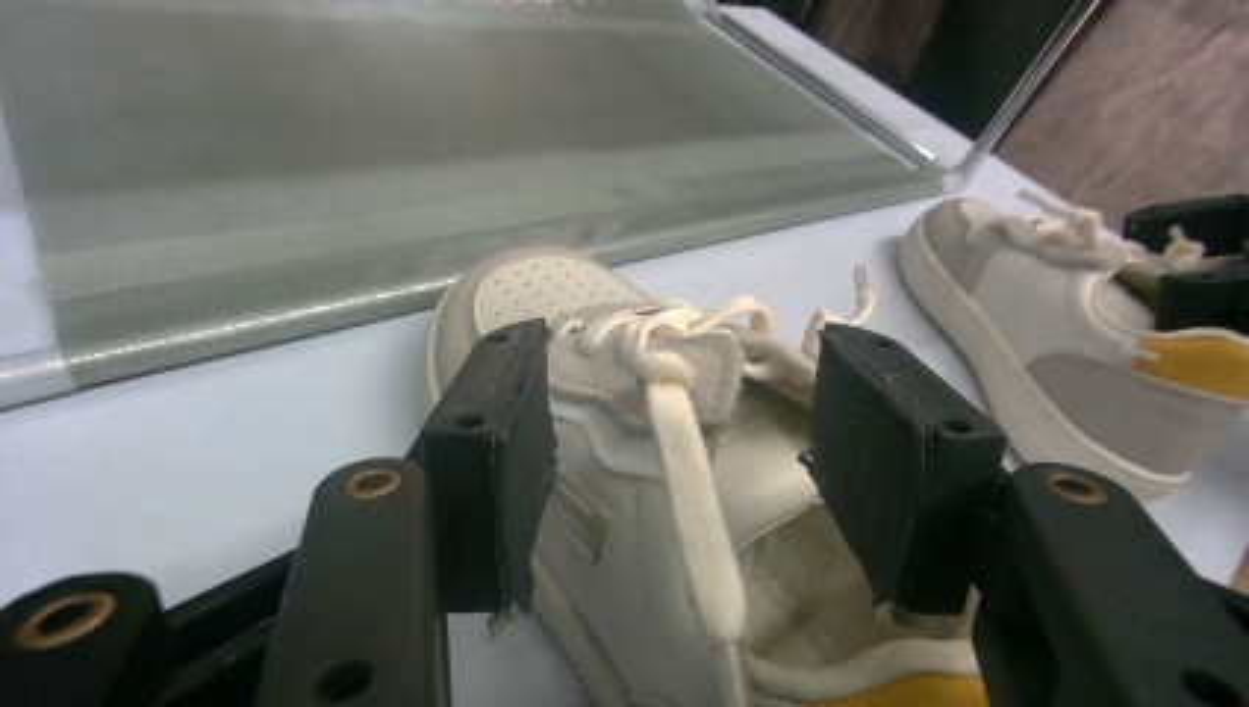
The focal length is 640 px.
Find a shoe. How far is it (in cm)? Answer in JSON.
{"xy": [1117, 396], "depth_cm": 21.3}
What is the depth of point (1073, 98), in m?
1.12
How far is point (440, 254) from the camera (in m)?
0.22
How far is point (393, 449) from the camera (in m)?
0.17
